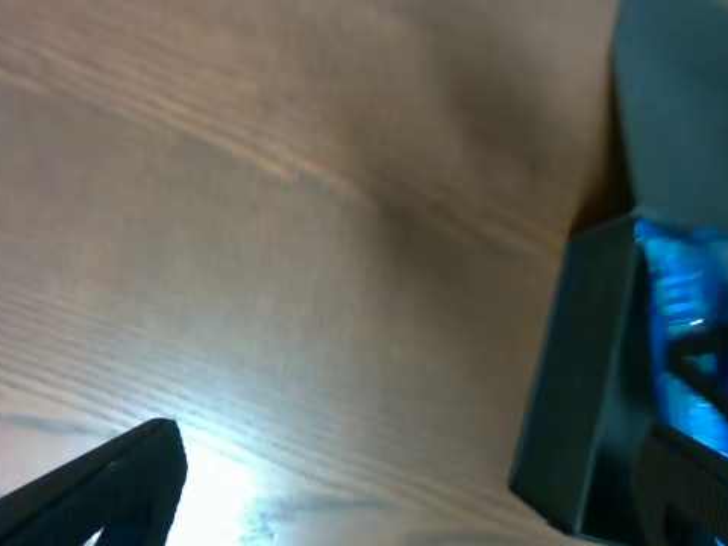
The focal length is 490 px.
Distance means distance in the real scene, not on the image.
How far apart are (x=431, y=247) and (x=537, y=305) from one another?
0.087m

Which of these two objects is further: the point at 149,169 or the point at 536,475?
the point at 149,169

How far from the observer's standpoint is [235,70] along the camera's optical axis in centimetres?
33.8

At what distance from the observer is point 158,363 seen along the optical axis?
1.026 feet

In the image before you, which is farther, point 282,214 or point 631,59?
point 631,59

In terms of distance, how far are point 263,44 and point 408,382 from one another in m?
0.250

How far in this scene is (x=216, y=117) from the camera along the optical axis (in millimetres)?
333

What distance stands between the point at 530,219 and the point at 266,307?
0.194 metres

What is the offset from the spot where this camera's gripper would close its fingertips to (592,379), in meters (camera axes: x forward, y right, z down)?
(0.170, 0.121, 0.026)

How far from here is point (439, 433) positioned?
0.324 metres

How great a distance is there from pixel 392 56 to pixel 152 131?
6.67 inches

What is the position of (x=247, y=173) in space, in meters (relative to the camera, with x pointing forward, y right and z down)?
(0.331, -0.075, -0.065)

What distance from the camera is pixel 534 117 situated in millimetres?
357

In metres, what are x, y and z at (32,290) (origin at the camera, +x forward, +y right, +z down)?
(0.311, -0.198, 0.011)

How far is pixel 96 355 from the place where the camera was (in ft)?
1.017

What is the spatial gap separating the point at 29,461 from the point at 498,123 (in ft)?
1.209

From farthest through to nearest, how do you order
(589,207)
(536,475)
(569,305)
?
(589,207)
(569,305)
(536,475)

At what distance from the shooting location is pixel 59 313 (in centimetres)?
31.1

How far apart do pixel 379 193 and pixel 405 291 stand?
0.070m

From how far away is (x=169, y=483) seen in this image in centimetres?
9.5

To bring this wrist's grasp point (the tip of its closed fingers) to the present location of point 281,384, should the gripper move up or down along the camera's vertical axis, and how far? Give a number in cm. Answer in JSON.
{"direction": "down", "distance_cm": 3.7}

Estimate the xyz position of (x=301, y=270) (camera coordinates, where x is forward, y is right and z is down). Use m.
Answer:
(0.327, -0.040, -0.001)

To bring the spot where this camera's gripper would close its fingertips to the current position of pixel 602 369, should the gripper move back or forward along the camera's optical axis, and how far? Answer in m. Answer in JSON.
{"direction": "forward", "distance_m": 0.164}

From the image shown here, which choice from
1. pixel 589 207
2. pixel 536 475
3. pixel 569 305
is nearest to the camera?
pixel 536 475

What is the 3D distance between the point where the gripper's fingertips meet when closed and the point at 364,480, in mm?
243

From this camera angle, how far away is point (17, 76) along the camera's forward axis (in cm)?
32.4
